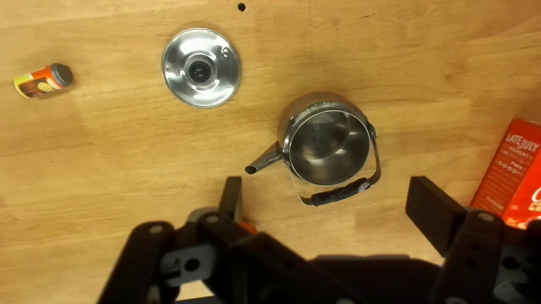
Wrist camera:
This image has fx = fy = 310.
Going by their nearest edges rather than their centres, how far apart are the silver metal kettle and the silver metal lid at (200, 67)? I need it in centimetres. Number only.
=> 6.3
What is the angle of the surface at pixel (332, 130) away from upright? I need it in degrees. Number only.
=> 89
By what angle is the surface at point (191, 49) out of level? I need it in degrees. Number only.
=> 14
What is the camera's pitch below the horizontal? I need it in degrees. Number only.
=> 66
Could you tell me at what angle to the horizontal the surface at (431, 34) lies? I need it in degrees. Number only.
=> 0
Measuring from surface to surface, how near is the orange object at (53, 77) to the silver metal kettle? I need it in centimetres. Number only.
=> 22.6
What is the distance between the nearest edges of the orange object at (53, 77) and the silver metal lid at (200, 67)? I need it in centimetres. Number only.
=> 10.6
